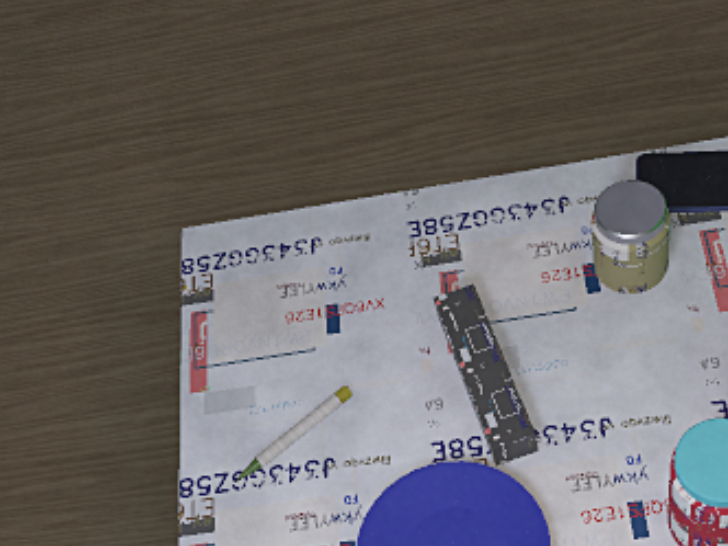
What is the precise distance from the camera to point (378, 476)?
3.997 feet

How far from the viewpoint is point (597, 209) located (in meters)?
1.227

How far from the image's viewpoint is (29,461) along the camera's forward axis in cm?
241.5

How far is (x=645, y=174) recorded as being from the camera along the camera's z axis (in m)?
1.352

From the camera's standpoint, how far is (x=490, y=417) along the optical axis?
1191mm
